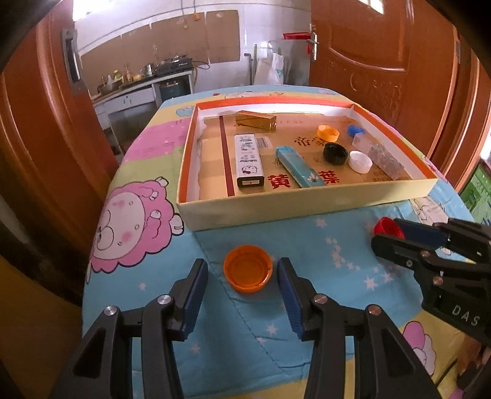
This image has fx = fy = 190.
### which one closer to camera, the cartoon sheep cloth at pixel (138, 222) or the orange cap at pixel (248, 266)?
the orange cap

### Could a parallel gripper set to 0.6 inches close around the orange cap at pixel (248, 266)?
no

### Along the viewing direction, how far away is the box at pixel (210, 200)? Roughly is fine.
around 5 inches

